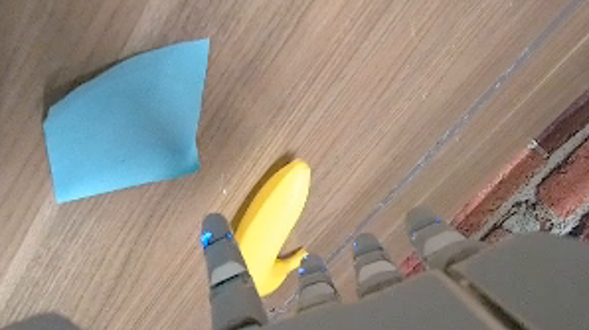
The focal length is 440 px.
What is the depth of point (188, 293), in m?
0.385
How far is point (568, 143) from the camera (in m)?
0.579
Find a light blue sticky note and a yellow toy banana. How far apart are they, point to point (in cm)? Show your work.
Light blue sticky note: at (121, 125), depth ≈ 20.9 cm
Yellow toy banana: at (273, 210), depth ≈ 31.5 cm
Gap across the image ≈ 8.7 cm
Depth gap = 31.5 - 20.9 = 10.6 cm
Total distance = √(gap across the image² + depth gap²) = √(8.7² + 10.6²) = 13.7 cm
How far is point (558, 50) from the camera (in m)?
0.435
